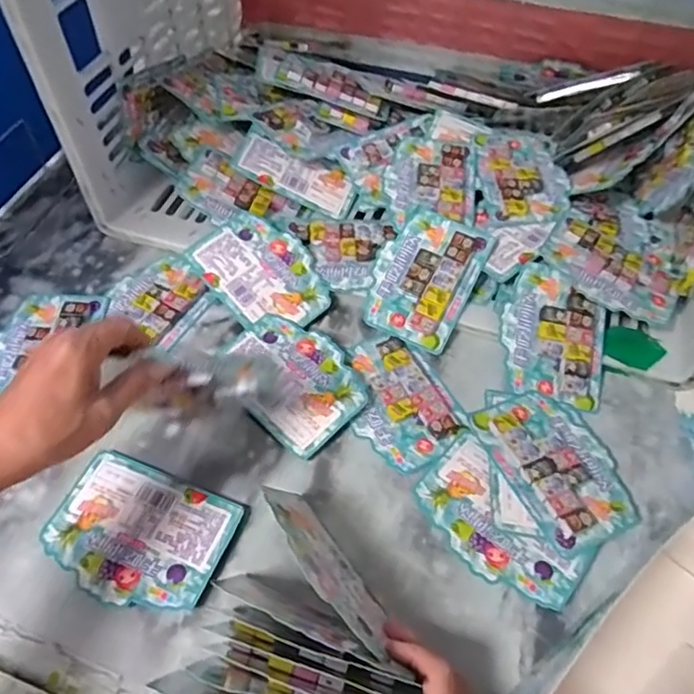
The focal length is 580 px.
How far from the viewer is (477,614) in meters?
0.45

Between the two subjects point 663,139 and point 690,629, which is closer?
point 690,629

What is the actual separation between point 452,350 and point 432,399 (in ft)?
0.24

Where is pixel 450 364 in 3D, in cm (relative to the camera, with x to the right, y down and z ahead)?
(10.8, 1.8, 59.7)

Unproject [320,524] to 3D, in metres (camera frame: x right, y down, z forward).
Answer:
(-0.022, 0.147, 0.475)

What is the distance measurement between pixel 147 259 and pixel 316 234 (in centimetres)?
19.5

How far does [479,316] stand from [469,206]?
0.448 ft

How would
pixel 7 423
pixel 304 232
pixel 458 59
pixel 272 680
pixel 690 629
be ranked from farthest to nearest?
pixel 458 59 > pixel 304 232 > pixel 690 629 > pixel 272 680 > pixel 7 423

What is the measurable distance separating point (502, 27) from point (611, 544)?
0.63 metres

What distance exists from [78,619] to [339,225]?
450 millimetres

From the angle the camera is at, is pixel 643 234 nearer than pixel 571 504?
No

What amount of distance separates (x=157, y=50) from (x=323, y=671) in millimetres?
649

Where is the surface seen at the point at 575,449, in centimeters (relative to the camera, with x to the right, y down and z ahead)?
(20.4, 9.1, 51.3)

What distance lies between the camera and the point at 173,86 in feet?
2.21

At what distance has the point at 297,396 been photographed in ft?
1.78

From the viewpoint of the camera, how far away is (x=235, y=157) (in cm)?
66.3

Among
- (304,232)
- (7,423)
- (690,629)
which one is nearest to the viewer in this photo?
(7,423)

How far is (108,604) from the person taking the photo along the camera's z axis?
0.44m

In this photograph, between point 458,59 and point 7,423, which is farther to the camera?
point 458,59

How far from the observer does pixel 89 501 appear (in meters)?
0.48

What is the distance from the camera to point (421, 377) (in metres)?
0.56

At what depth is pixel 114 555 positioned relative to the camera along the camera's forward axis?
46.0 cm

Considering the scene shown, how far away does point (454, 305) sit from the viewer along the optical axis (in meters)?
0.59
